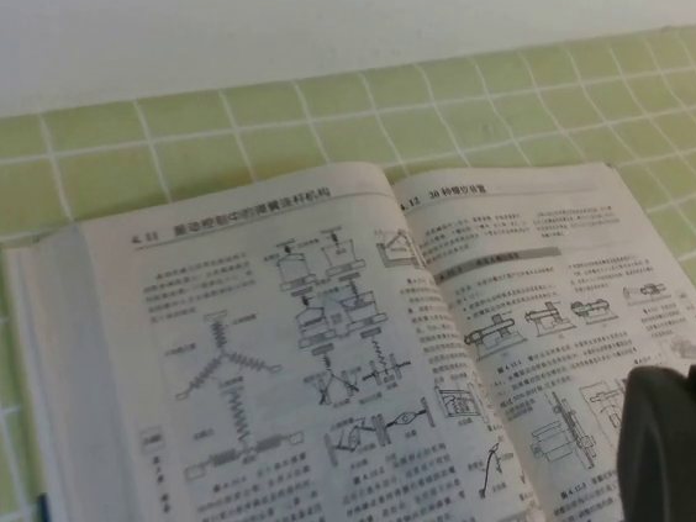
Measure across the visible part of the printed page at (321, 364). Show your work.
Physical size ≈ 16.9 cm
Opposite edges: (121, 406), (458, 336)
Apparent size = √((458 − 121)² + (406 − 336)²) = 344 px
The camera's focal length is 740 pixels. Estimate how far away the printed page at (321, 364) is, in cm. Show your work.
Distance = focal length × physical size ÷ apparent size = 740 × 16.9 ÷ 344 = 36.4 cm
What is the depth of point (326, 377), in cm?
35.1
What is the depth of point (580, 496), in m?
0.364
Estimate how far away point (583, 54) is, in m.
0.657
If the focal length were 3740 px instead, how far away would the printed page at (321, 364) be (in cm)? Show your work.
Distance = focal length × physical size ÷ apparent size = 3740 × 16.9 ÷ 344 = 183.7 cm
